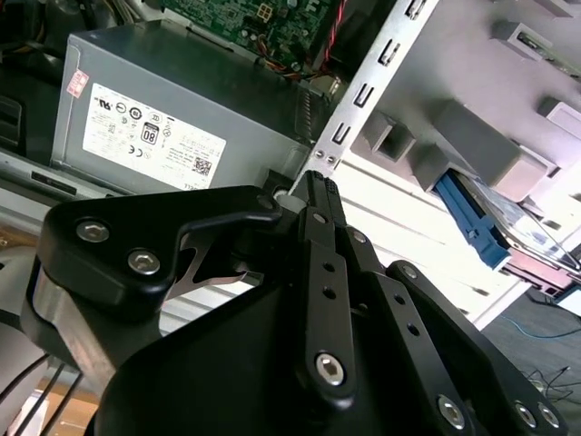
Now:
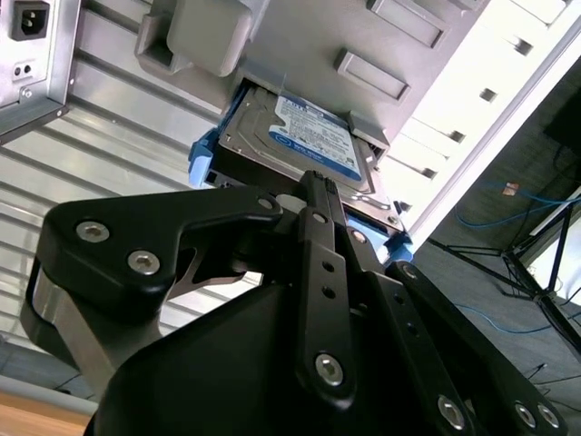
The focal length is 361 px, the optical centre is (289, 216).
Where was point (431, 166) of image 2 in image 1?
[559, 221]
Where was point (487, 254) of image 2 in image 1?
hidden
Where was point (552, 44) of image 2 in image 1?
out of view
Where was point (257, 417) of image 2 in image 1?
on the gripper
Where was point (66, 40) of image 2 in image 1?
hidden
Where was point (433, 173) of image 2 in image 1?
[559, 226]
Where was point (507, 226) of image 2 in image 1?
hidden
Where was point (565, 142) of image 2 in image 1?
out of view
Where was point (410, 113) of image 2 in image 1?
[554, 184]
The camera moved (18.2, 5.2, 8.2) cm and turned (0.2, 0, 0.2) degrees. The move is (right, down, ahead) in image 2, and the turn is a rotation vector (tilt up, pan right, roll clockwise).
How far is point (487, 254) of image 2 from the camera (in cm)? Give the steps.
In image 1: hidden, so can't triangulate
Estimated depth ~ 132.7 cm
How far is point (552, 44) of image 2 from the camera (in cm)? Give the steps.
In image 1: out of view, so can't triangulate
Estimated depth ~ 27.1 cm
